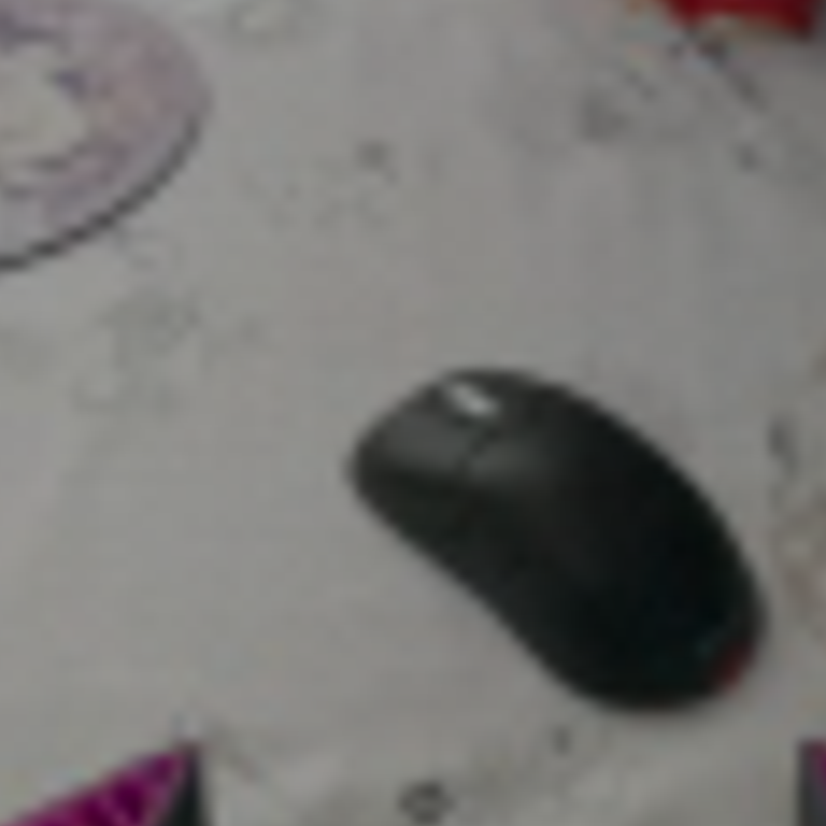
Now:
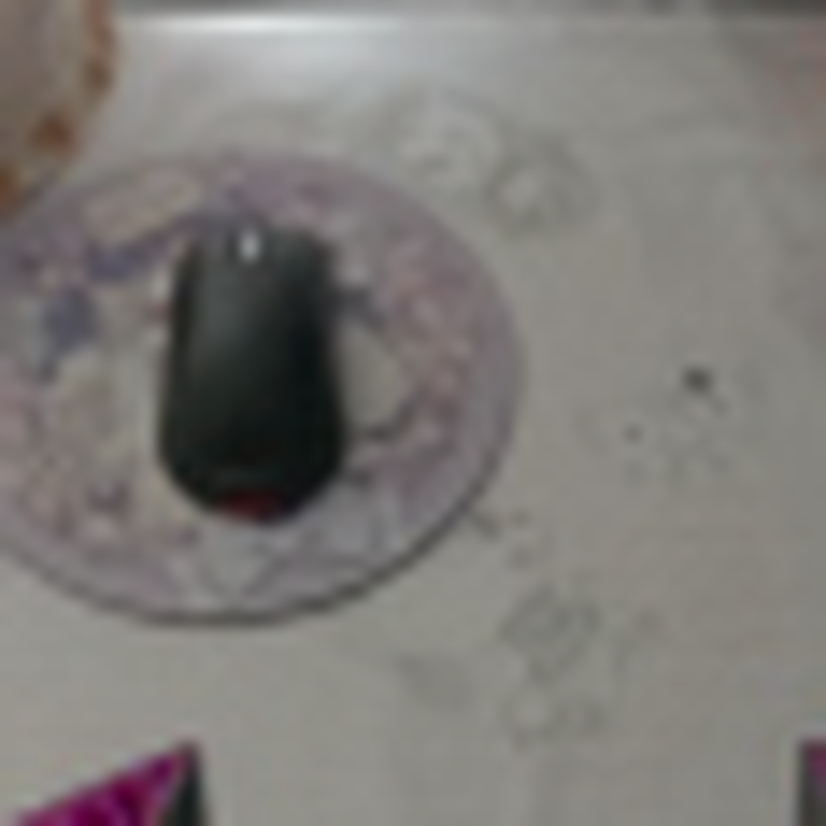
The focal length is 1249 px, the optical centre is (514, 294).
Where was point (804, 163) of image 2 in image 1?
[550, 17]
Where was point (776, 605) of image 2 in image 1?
[397, 332]
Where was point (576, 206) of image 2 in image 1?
[305, 29]
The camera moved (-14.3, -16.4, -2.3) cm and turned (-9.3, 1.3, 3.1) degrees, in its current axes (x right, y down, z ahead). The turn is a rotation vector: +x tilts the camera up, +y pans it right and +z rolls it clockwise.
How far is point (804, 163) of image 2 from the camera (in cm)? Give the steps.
Same point in image 1: (550, 17)
Lens distortion: small
Without the rotation = (550, 17) rotated by (9.3, -1.3, -3.1) degrees = (501, -206)
Shift in y = -206 - 163 = -369 px
Pixels from centre = -206 - 294 = -500 px
Depth = (focal length * move down - pixels from centre * move ahead) / shift = (1249 * (-16.4) - (-500) * (-2.3)) / (-369) = (-20483.6 - 1150) / (-369) = -21633.6 / (-369) = 58.6 cm
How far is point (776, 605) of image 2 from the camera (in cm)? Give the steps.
Same point in image 1: (397, 332)
Lens distortion: too large to triangulate
Depth by eye: about 43.2 cm
